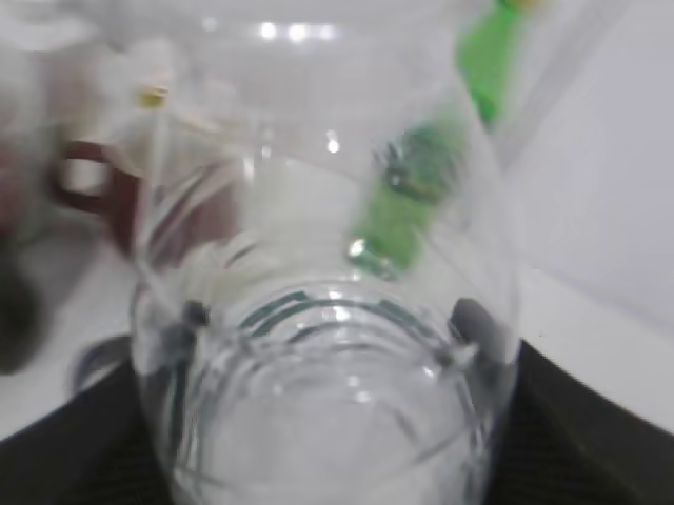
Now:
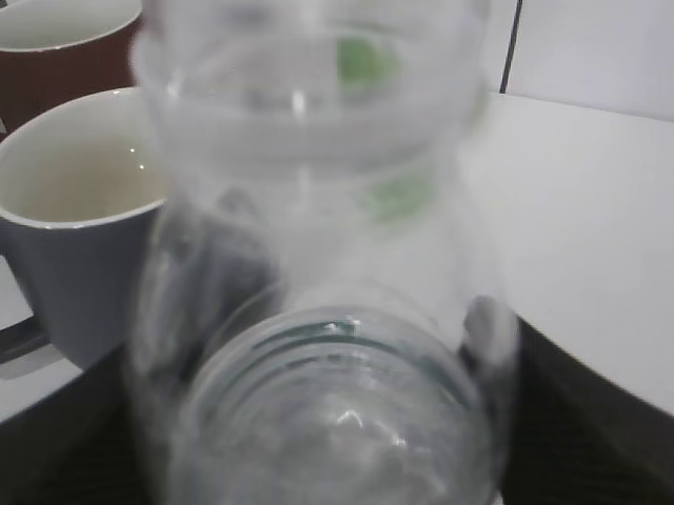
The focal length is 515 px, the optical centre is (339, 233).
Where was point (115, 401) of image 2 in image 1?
on the gripper
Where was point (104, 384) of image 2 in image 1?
on the gripper
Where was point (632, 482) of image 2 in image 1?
on the gripper
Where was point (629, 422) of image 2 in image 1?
on the gripper
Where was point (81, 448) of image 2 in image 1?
on the gripper
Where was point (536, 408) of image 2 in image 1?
on the gripper
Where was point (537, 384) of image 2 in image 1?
on the gripper
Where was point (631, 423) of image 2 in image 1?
on the gripper
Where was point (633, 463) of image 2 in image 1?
on the gripper
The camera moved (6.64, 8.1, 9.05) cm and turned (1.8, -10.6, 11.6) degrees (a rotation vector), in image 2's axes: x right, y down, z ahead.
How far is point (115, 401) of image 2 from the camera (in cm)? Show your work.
Match in image 1: it moves with the camera, so can't triangulate
Depth by eye ≈ 7.9 cm
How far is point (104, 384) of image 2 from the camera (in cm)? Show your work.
Match in image 1: it moves with the camera, so can't triangulate
Depth by eye ≈ 8.3 cm
